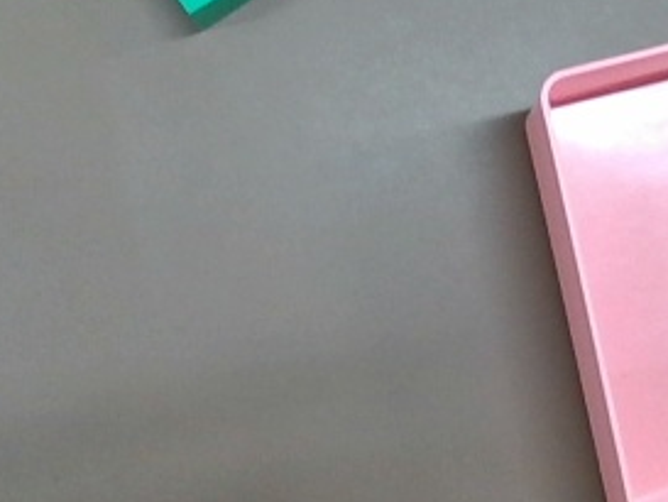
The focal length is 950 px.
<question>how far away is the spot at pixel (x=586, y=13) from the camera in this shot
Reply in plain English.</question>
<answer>Seen from the camera, the spot at pixel (x=586, y=13) lies at a depth of 0.63 m.</answer>
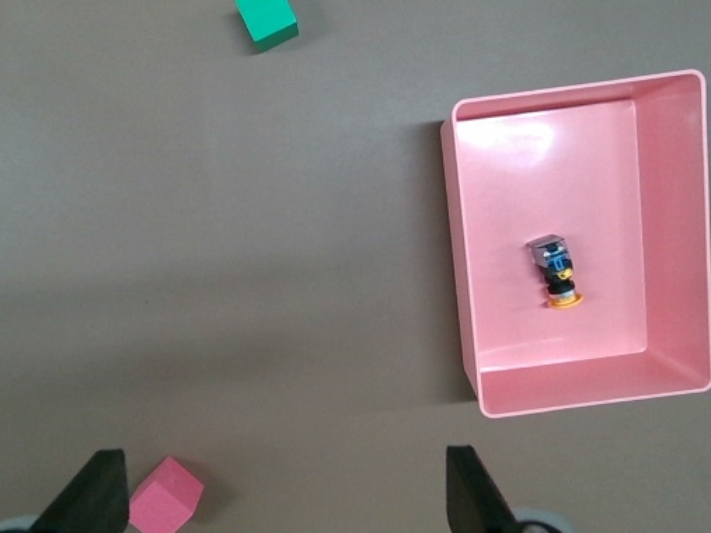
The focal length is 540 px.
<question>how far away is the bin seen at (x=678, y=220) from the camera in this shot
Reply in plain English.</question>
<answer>Seen from the camera, the bin seen at (x=678, y=220) lies at a depth of 0.59 m.</answer>
